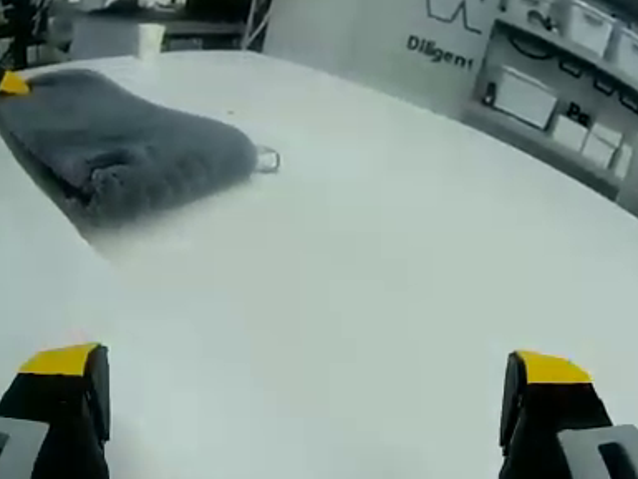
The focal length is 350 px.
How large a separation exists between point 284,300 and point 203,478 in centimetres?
11.9

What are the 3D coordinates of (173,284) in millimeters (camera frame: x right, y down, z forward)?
(-86, 29, 197)

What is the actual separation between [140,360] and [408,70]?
103.55 inches

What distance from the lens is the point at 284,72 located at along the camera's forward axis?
2.774 feet

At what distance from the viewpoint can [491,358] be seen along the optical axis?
20.9 cm

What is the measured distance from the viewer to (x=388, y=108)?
75.3 centimetres

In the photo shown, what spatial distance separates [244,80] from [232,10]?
296.3 centimetres

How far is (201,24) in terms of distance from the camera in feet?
6.680

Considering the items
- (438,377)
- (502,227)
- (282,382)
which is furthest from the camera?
(502,227)

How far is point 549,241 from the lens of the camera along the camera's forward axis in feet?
1.276

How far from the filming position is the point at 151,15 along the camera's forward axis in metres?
1.871

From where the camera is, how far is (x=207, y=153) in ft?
0.880

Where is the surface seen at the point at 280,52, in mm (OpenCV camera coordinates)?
(-291, -1485, 2501)

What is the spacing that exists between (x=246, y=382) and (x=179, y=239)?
116 millimetres

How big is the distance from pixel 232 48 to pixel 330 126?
98.38 inches

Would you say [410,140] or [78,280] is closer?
[78,280]

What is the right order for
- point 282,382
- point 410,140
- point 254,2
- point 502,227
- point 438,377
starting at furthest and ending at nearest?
point 254,2 > point 410,140 > point 502,227 > point 438,377 > point 282,382

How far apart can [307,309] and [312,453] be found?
92 millimetres

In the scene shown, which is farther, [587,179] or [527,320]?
[587,179]

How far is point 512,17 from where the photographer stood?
138.8cm

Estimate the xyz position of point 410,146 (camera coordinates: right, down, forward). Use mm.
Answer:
(150, -148, 544)

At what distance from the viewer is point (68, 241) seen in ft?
0.634

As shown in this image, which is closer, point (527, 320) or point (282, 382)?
point (282, 382)
